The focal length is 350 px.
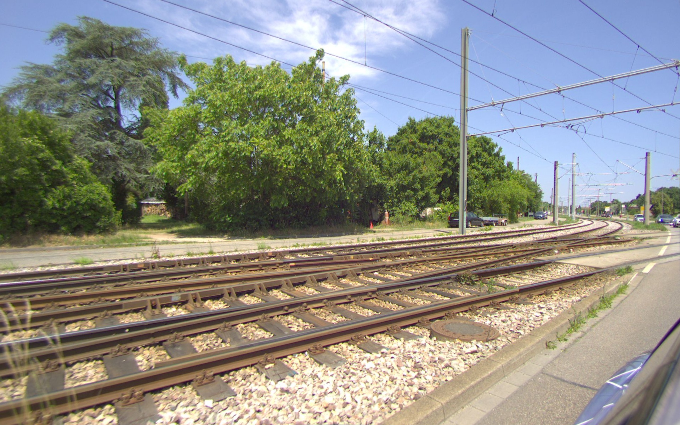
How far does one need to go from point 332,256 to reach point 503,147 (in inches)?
1569

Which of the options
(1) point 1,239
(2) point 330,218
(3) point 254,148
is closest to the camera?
(1) point 1,239

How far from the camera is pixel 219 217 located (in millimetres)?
20335

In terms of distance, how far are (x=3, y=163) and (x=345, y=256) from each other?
1205 cm

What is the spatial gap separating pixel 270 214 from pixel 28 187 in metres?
10.3

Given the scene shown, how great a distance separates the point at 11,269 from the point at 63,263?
0.95 metres

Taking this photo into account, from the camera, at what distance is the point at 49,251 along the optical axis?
41.4ft

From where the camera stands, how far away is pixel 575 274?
8113mm

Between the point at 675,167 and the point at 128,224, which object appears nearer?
the point at 128,224

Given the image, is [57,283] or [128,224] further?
[128,224]

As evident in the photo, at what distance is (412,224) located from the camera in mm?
29887

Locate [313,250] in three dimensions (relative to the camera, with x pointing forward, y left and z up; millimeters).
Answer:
(12056, 737, -1377)

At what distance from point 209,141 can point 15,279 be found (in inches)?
461

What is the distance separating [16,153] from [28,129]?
5.11 ft

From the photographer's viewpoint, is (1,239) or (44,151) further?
(44,151)

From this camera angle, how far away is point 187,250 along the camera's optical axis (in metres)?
12.8

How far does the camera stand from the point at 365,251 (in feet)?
42.1

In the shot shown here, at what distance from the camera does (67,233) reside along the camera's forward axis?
13.9 metres

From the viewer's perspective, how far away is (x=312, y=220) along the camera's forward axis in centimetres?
2232

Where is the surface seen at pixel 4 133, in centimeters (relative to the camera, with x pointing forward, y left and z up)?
(1191, 1123, 245)

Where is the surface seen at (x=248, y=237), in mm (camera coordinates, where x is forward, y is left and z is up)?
(19103, 4734, -1503)

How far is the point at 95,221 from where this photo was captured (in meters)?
15.0

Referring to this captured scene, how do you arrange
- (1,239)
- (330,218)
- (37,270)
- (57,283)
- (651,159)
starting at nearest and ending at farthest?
(57,283) < (37,270) < (1,239) < (330,218) < (651,159)
